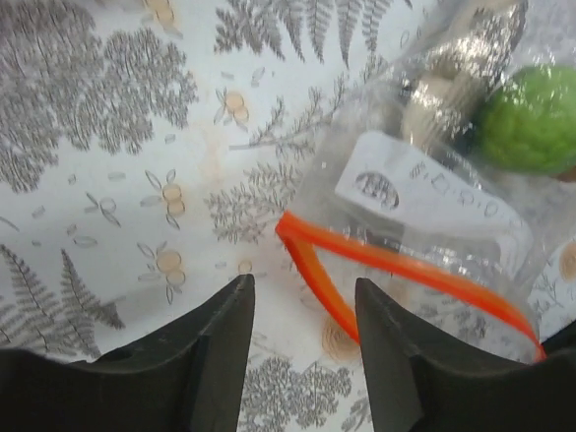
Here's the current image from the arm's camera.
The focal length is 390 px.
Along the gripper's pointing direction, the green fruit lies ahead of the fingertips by 13.3 cm.
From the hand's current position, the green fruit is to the right.
